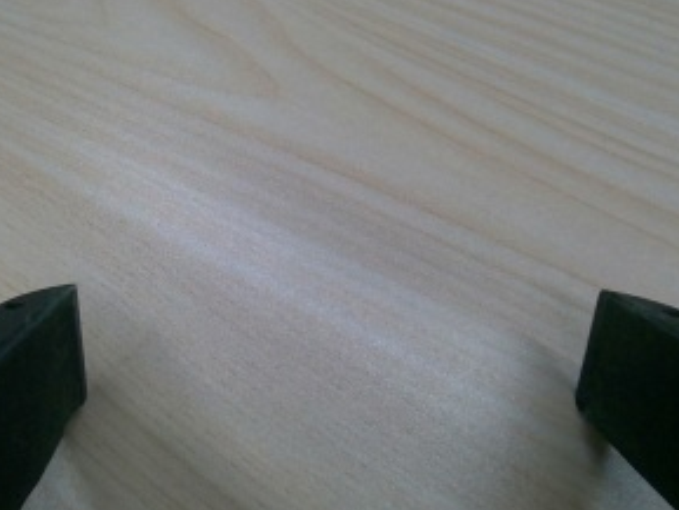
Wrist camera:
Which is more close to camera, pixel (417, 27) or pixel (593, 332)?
That's pixel (593, 332).
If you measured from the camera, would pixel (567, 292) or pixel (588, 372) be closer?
Pixel (588, 372) is closer.
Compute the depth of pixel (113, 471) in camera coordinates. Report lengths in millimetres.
About 86 millimeters.
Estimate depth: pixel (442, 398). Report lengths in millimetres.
Approximately 99 millimeters.
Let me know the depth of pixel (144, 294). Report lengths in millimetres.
Maybe 102 millimeters.
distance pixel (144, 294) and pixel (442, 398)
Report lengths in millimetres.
Straight line: 63 millimeters.
